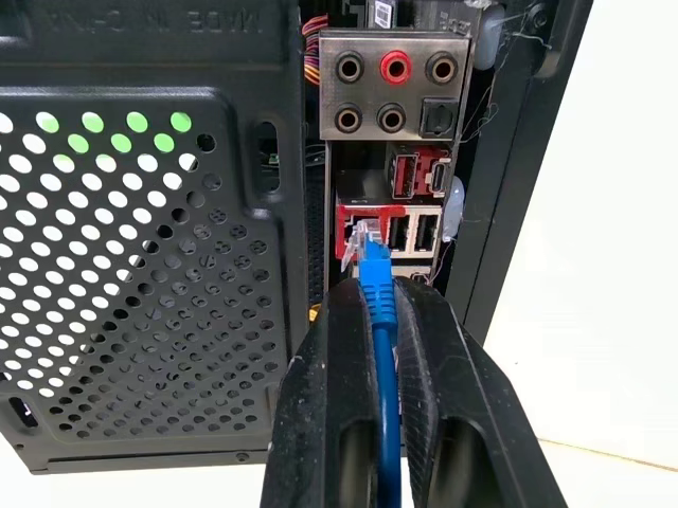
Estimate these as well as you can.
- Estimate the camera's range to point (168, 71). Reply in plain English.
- Measured from the camera, point (168, 71) is 8.8 centimetres away.
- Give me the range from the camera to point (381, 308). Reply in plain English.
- Seen from the camera, point (381, 308) lies at a depth of 9.0 centimetres.
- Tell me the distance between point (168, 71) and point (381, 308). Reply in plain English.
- The direct distance between point (168, 71) and point (381, 308) works out to 6.8 centimetres.
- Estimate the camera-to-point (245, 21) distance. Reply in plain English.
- From the lens, point (245, 21) is about 8.3 centimetres away.
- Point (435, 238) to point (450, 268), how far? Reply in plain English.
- As the crow flies, point (435, 238) to point (450, 268) is 2.3 centimetres.
